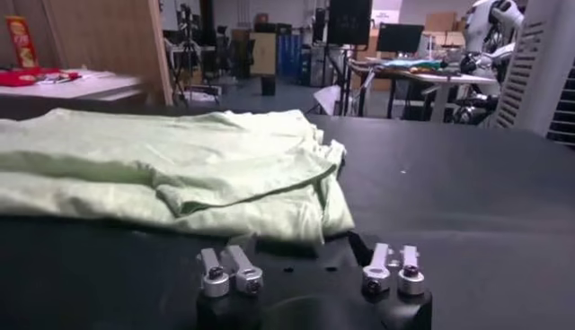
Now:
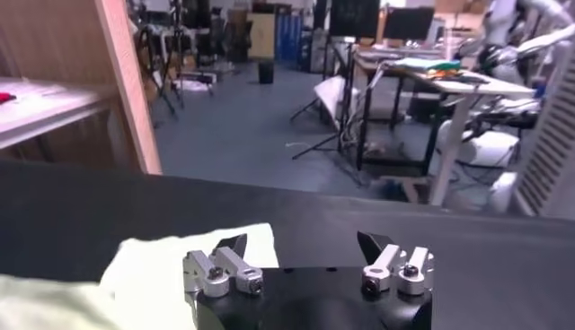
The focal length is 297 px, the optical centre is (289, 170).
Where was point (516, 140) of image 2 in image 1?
hidden
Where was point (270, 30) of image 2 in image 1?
[272, 48]
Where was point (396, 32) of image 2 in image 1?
[389, 46]
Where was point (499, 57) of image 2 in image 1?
[476, 62]
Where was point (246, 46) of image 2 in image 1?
[249, 62]
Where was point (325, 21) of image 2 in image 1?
[323, 33]
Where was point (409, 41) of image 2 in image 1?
[400, 53]
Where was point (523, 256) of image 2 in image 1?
[444, 133]
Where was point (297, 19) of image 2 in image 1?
[297, 37]
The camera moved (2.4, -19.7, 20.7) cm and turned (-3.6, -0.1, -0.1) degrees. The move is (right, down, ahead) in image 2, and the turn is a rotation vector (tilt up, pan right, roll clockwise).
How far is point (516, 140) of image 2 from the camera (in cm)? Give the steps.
Same point in image 1: hidden, so can't triangulate
Estimated depth ≈ 222.4 cm
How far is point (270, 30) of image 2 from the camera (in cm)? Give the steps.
Same point in image 1: (272, 48)
Lens distortion: small
With the camera's turn undone = (272, 48) rotated by (3.6, 0.1, 0.1) degrees = (272, 26)
Disparity in y = 26 − 30 = -4 px, too small to triangulate
Estimated depth ≈ 680.8 cm
